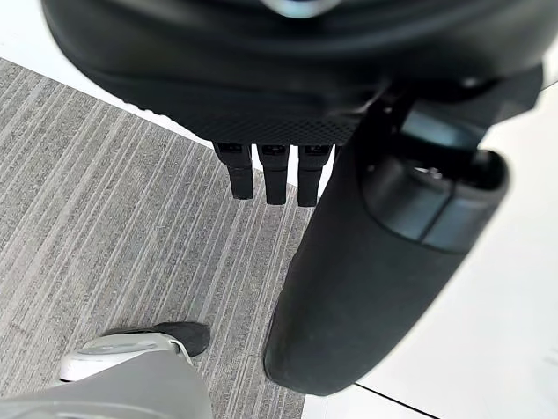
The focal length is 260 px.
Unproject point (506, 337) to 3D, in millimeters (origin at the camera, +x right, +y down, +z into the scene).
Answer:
(240, 135, 257)

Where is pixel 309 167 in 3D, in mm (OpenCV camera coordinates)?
(14, -20, 122)

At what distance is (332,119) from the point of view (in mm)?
63

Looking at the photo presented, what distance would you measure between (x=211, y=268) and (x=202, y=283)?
0.037m

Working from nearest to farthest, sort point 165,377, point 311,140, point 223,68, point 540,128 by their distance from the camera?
point 223,68 → point 311,140 → point 165,377 → point 540,128

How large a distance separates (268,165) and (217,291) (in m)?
0.490

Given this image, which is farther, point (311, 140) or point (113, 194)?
point (113, 194)

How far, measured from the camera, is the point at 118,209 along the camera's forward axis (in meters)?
0.552

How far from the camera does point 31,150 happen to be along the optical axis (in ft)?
1.758

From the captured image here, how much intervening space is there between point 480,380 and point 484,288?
10.2 centimetres

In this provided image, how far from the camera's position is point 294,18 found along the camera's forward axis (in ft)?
0.138

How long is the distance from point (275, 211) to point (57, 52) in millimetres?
550

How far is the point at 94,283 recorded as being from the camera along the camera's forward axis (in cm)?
49.7

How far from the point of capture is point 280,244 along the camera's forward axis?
2.109ft

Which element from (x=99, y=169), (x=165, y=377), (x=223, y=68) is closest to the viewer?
(x=223, y=68)

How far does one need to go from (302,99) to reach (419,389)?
0.413 metres

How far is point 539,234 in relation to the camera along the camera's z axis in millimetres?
267

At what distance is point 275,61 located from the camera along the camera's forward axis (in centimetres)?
4.8

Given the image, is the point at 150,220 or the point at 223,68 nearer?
the point at 223,68

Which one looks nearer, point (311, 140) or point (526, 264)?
point (311, 140)

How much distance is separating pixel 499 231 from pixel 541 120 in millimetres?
149

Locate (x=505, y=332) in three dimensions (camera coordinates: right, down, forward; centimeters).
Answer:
(24.1, 13.1, 26.0)

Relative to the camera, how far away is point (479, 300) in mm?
299
